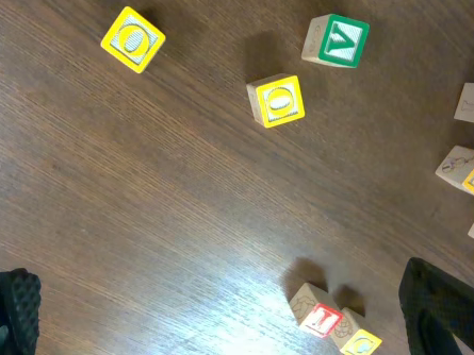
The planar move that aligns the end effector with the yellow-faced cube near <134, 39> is 0.047 m left and 0.047 m up.
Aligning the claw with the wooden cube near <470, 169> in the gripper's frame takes 0.211 m right and 0.054 m down.
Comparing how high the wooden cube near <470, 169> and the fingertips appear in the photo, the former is higher.
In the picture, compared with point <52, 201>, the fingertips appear lower.
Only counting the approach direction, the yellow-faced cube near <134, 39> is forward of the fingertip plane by 0.160 m.
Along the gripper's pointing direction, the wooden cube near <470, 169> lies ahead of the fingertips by 0.177 m.
